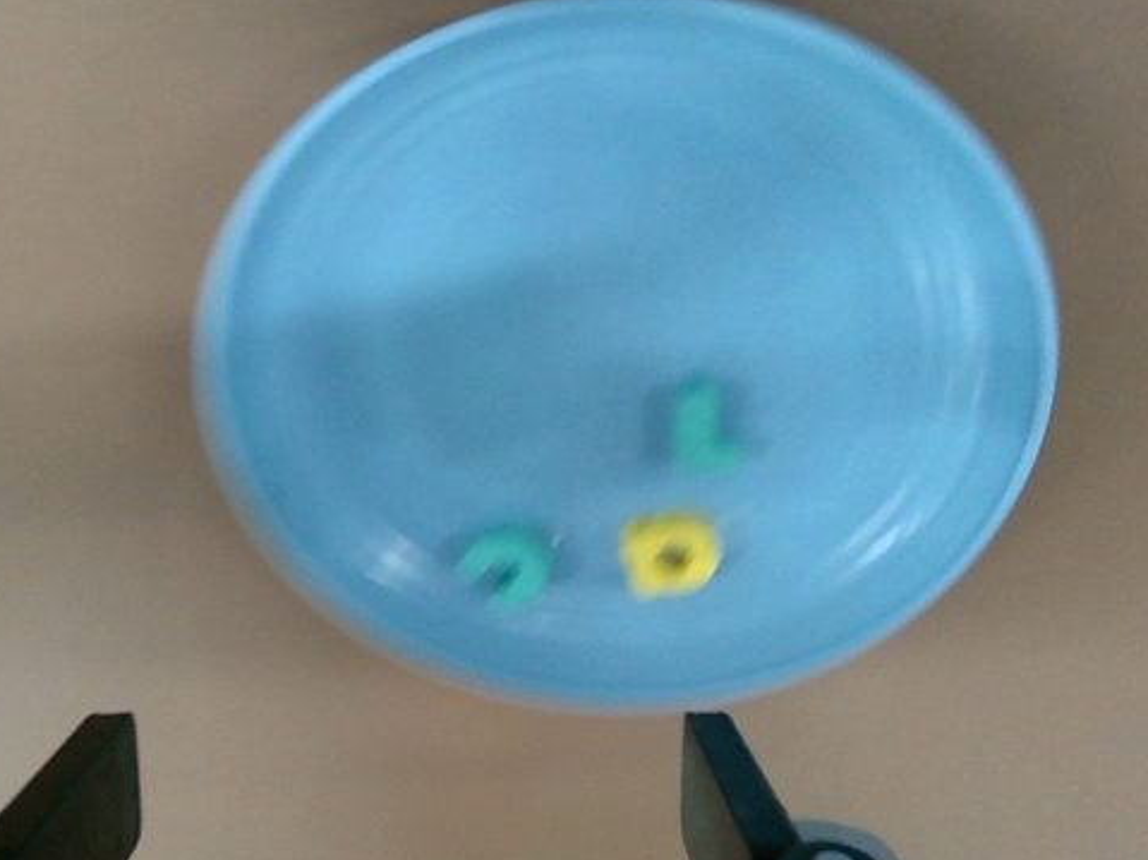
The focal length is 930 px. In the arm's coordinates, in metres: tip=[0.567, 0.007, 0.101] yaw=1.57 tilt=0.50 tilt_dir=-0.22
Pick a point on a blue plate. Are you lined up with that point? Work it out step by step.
Blue plate: at (612, 269)
Going straight down, the gripper lands at: (473, 419)
Offset right in the image ≈ 0.033 m
Offset up in the image ≈ 0.043 m
Image right, in the arm's axes = (cos(yaw), sin(yaw)) = (cos(1.57), sin(1.57)) = (0.001, 1.000)
Image up, in the arm's axes = (-sin(yaw), cos(yaw)) = (-1.000, 0.001)
Move = offset right · image right + offset up · image up = 0.033 · (0.001, 1.000) + 0.043 · (-1.000, 0.001) = (-0.043, 0.033) m
Goal = tip + move = (0.567, 0.007) + (-0.043, 0.033) = (0.524, 0.040) m
Length of the move = √((-0.043)² + 0.033²) = 0.054 m
Lined up (within 0.02 m)? 0.054 ≥ 0.02, so no
